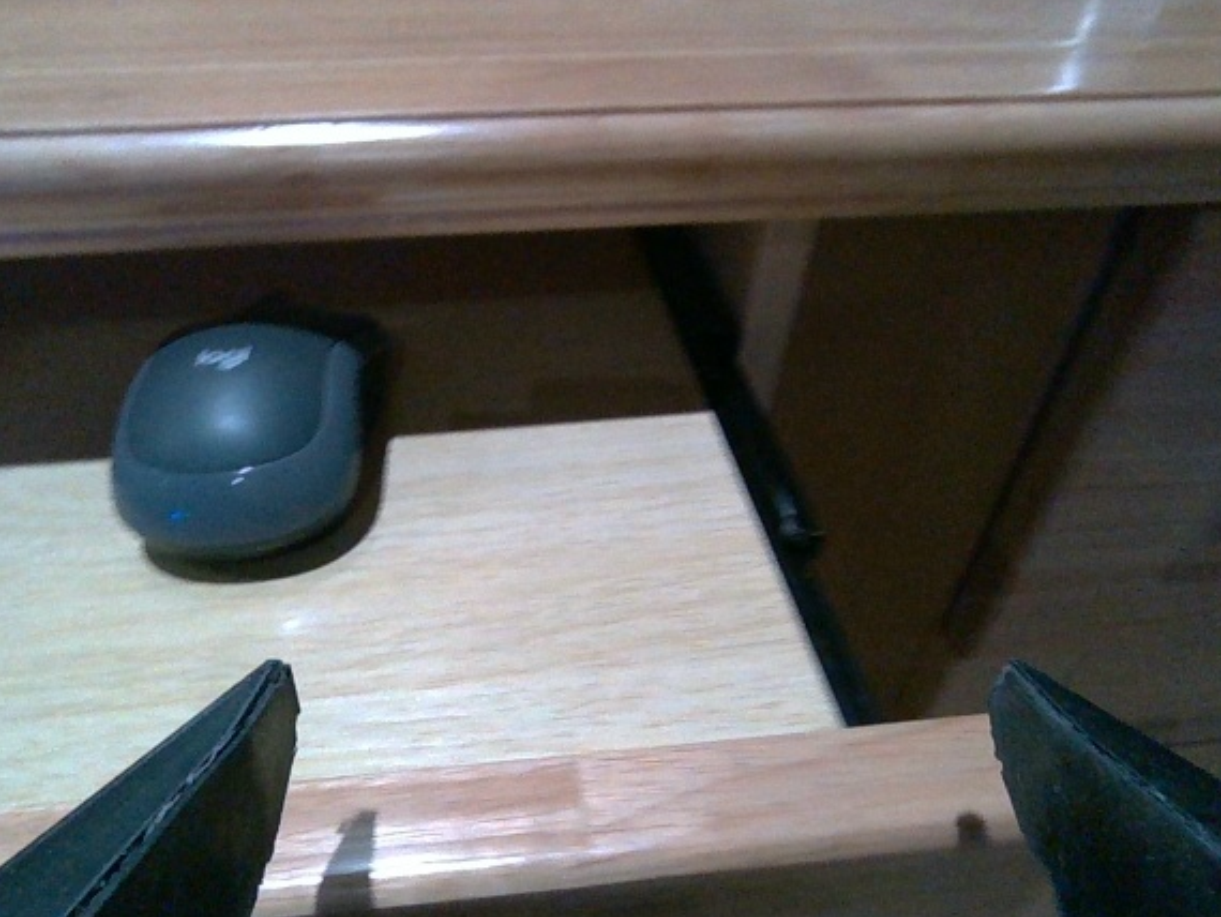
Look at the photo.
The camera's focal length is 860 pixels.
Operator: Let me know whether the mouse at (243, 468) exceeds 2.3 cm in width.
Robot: yep
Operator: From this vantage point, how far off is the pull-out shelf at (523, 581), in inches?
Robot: 7.5 in from the camera.
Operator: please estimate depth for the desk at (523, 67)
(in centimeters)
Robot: Around 20.9 cm.
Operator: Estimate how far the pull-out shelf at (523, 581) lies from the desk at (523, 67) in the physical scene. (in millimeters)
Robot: About 126 mm.
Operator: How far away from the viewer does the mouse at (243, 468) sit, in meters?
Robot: It's about 0.177 m away.
